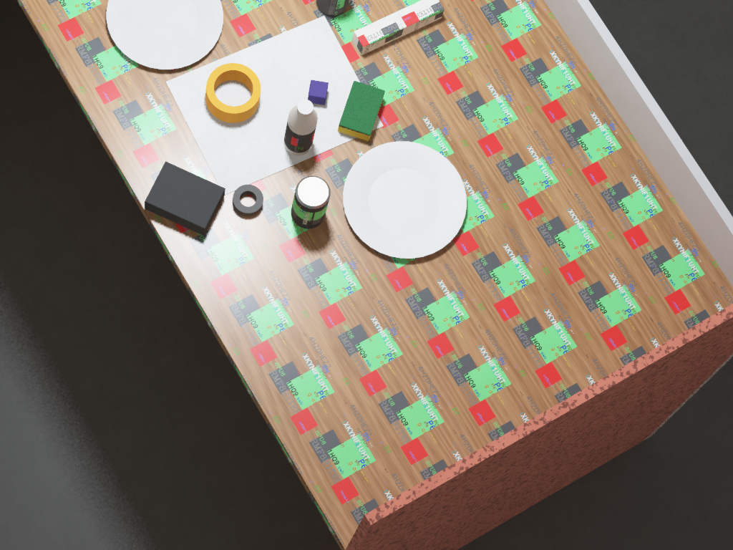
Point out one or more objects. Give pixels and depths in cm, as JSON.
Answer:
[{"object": "bottle", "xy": [301, 128], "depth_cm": 385.1}, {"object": "can", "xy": [310, 202], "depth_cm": 381.8}]

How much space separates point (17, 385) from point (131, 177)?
981 mm

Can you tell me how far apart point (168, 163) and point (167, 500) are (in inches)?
42.23

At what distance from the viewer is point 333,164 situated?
156.63 inches

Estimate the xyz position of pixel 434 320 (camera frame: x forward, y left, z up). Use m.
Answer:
(3.901, -0.131, -0.087)

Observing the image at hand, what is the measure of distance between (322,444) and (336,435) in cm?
3.2

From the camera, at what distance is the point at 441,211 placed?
396.6cm

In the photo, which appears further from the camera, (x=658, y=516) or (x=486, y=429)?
(x=658, y=516)

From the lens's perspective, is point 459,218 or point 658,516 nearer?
point 459,218

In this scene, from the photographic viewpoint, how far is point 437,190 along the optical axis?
3.980m

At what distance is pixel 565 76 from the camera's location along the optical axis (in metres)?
4.092

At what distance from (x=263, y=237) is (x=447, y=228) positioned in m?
0.355

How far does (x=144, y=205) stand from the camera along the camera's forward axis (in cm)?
388.6

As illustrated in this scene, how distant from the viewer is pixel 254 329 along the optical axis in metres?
3.856

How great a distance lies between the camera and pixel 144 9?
4032 mm

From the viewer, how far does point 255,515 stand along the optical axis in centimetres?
469.1

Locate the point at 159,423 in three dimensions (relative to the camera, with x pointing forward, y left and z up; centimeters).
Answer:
(473.3, 48.0, -34.4)
